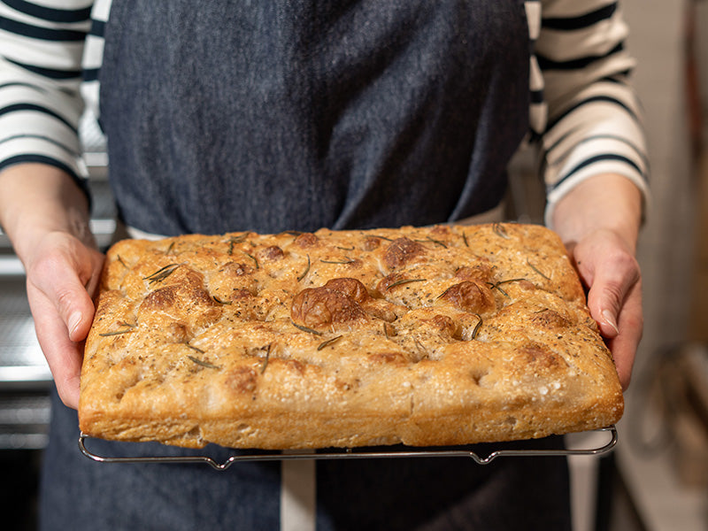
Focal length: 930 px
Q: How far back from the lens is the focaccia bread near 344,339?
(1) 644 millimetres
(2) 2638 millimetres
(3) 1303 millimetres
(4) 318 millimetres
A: (1)
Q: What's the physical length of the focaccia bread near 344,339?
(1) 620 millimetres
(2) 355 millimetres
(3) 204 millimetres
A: (2)
